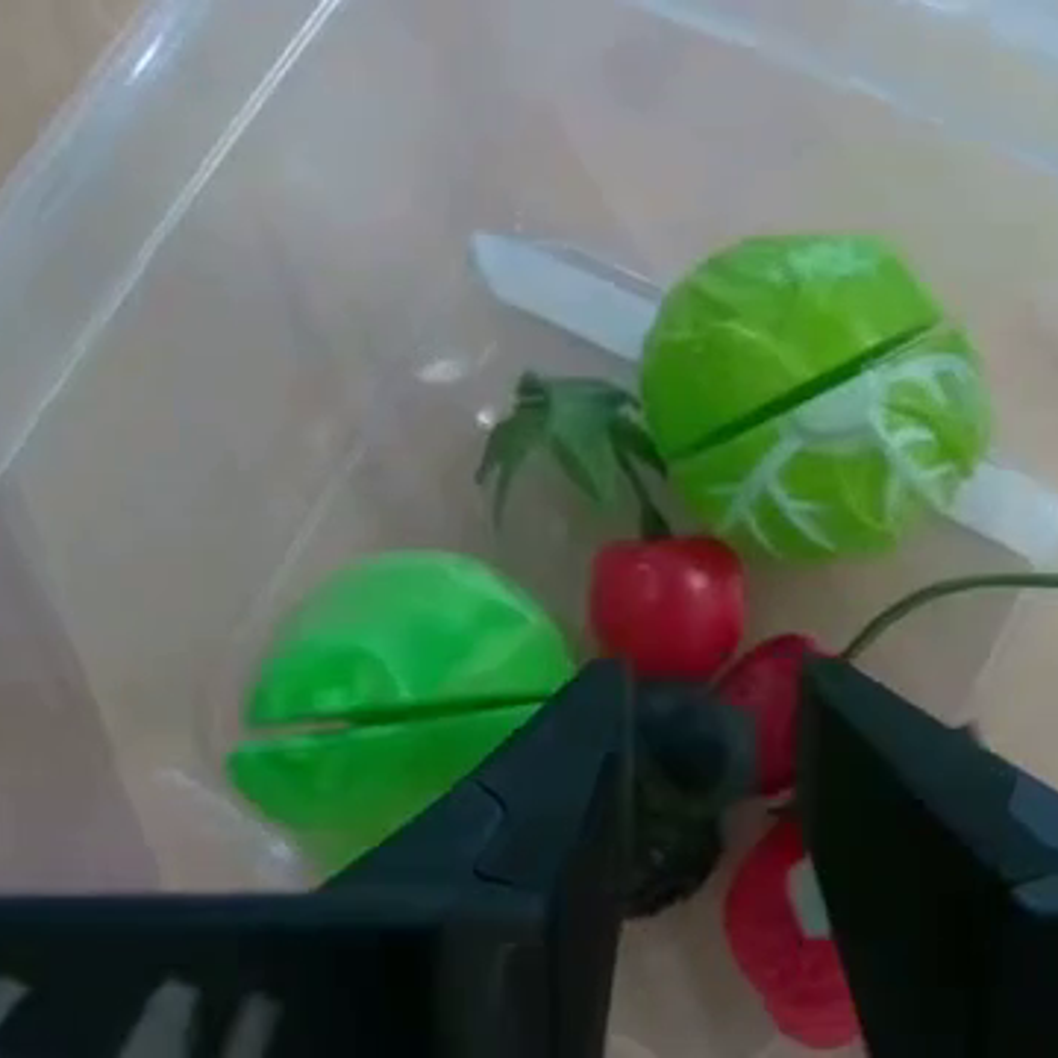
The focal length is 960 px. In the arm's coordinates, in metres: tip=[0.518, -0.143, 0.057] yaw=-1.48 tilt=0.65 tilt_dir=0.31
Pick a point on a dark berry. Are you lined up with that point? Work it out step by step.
Dark berry: at (686, 747)
Where the gripper would land if lowered vertically: (733, 709)
Error right in the image ≈ -0.006 m
Error up in the image ≈ -0.006 m
Image right, in the arm's axes = (cos(yaw), sin(yaw)) = (cos(-1.48), sin(-1.48)) = (0.091, -0.996)
Image up, in the arm's axes = (-sin(yaw), cos(yaw)) = (0.996, 0.091)
Move = error right × image right + error up × image up = -0.006 × (0.091, -0.996) + (-0.006) × (0.996, 0.091) = (-0.007, 0.005) m
Goal = tip + move = (0.518, -0.143) + (-0.007, 0.005) = (0.511, -0.138) m
Distance to move = √((-0.007)² + 0.005²) = 0.009 m
Lined up (within 0.02 m)? 0.009 < 0.02, so yes
